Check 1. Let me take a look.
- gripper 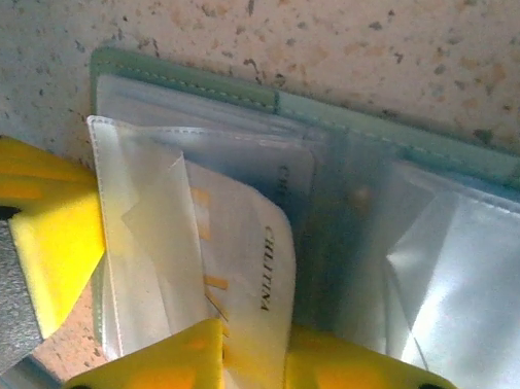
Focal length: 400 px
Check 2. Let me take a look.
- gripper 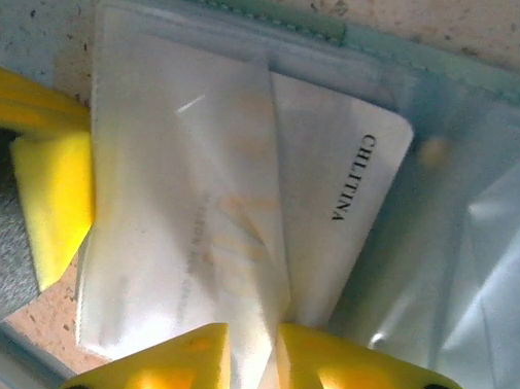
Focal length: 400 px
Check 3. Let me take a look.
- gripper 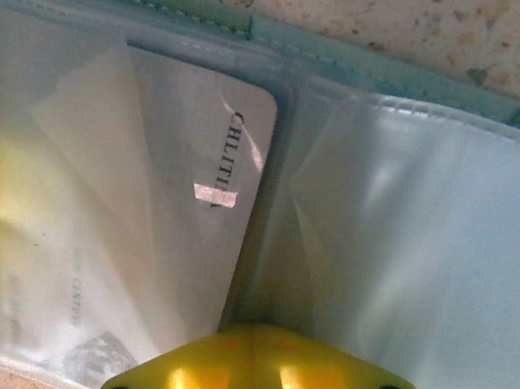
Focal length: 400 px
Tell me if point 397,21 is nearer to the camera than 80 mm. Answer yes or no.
Yes.
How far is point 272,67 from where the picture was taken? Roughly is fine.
67 mm.
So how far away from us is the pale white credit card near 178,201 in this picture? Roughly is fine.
78 mm.
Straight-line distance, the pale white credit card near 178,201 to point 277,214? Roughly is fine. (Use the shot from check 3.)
19 mm.
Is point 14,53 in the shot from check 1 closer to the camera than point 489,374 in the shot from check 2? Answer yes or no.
No.
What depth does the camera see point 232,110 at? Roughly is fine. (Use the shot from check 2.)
78 mm.
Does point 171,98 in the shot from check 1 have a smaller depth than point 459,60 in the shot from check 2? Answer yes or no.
No.
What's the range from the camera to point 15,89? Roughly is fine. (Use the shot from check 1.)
134 mm.
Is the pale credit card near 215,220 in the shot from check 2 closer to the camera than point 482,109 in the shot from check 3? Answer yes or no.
No.
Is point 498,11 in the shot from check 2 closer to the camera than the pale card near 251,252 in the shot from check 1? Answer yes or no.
Yes.
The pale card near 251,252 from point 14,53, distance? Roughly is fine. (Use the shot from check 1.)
106 mm.
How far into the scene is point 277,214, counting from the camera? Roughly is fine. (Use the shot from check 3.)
79 mm.
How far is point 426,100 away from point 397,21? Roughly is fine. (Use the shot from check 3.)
13 mm.
